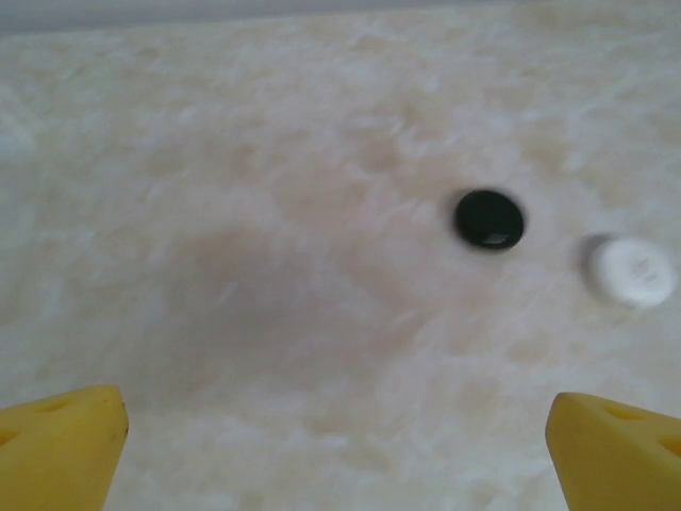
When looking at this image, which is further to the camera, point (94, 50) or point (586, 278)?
point (94, 50)

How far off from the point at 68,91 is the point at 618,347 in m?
0.48

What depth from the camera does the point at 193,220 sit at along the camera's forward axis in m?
0.31

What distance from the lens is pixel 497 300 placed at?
10.90 inches

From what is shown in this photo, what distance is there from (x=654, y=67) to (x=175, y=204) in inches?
17.74

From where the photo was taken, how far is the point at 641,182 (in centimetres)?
32.4

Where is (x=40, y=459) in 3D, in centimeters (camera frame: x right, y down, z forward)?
(-4.9, 3.4, 6.9)

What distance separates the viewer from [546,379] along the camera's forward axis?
0.827 ft

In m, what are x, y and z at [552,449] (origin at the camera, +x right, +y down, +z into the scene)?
(0.050, 0.043, 0.094)

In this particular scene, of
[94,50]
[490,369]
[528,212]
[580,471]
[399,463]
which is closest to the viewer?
[580,471]

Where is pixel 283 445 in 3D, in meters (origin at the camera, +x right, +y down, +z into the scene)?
(-0.028, 0.105, 0.235)

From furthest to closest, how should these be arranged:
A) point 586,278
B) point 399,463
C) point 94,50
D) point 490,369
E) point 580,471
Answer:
point 94,50 → point 586,278 → point 490,369 → point 399,463 → point 580,471

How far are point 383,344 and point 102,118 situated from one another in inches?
12.07

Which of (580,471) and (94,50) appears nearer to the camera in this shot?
(580,471)

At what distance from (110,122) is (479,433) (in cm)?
37.1

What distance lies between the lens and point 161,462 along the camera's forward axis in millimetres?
232

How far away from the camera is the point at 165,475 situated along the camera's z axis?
0.23 meters

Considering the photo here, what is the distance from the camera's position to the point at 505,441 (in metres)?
0.24

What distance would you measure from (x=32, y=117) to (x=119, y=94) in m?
0.08

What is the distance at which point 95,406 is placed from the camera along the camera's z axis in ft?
0.28

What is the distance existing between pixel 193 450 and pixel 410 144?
27.0 cm

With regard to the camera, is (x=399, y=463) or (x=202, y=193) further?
(x=202, y=193)

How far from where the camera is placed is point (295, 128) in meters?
0.35
